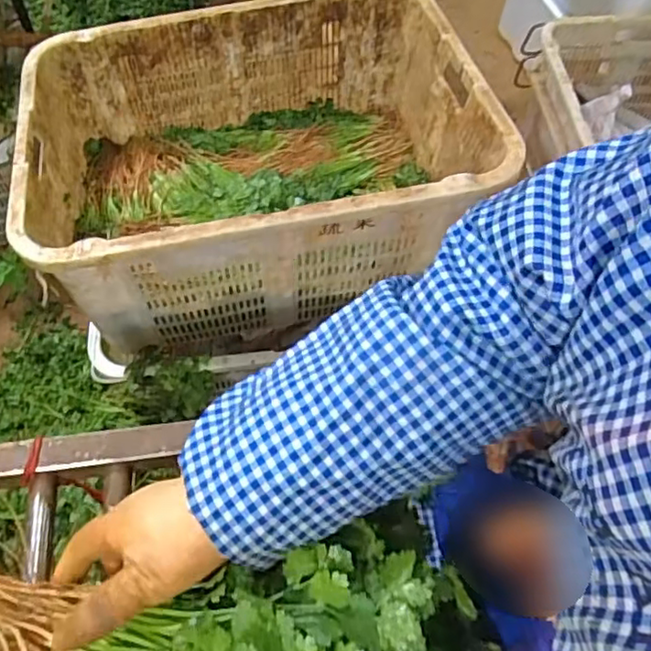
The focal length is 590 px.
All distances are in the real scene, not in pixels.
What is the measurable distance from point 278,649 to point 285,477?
8.7 centimetres

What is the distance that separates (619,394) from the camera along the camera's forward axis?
0.259m

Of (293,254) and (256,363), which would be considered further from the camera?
(256,363)

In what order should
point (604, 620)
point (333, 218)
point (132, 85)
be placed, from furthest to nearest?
point (132, 85) → point (333, 218) → point (604, 620)

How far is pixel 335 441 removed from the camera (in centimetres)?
34.9

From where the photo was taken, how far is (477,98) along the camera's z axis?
837 mm

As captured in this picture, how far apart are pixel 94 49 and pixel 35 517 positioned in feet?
2.494

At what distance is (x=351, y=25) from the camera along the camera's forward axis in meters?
0.993

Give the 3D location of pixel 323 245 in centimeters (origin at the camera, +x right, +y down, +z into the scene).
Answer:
(-0.6, -11.4, 81.4)

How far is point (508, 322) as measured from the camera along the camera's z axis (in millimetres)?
336

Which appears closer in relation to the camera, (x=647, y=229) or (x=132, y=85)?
(x=647, y=229)

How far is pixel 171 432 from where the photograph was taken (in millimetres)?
479

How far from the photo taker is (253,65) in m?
1.013

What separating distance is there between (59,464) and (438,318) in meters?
0.316

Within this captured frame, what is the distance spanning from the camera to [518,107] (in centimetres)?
185.7

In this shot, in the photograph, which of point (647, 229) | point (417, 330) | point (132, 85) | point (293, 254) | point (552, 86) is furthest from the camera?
point (552, 86)

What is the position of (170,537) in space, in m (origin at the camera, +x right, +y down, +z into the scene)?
(-0.094, 0.121, 0.368)

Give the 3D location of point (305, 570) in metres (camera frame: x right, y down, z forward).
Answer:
(-0.016, 0.138, 0.379)

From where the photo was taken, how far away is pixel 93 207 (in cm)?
96.4

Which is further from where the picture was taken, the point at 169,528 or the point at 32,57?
the point at 32,57

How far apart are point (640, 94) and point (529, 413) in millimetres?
1566

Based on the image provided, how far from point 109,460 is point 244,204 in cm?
63.6

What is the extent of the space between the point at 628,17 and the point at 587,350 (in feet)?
4.847
